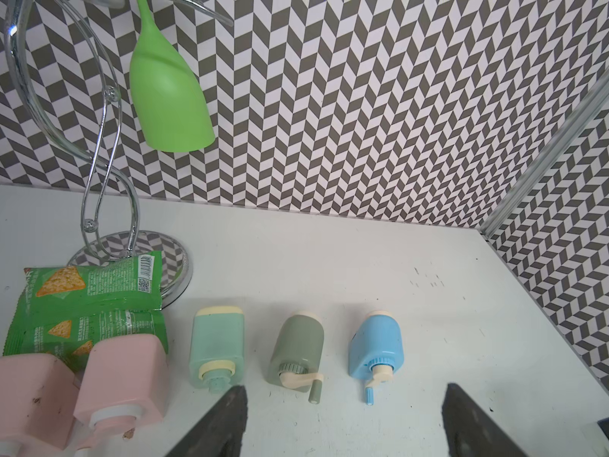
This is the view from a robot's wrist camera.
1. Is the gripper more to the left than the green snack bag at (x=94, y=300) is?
no
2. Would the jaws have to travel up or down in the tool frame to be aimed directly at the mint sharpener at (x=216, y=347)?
down
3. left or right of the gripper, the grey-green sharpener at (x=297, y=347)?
left
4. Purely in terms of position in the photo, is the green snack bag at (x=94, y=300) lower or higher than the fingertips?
higher
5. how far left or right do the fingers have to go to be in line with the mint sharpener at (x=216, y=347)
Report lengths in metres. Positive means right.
-0.124
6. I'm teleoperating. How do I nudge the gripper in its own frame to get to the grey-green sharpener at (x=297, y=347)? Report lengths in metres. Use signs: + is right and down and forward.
(-0.041, 0.142, 0.150)
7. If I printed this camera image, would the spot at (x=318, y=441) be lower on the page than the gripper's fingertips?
yes
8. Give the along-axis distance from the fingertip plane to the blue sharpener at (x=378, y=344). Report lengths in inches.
7.2
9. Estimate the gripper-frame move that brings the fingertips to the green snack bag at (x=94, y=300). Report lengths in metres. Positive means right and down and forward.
(-0.265, 0.090, 0.166)
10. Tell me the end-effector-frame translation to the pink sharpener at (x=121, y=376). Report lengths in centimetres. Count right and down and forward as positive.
(-19.2, 11.6, 9.5)
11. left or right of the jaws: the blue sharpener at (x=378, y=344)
right
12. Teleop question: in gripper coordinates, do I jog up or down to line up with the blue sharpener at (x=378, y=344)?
down
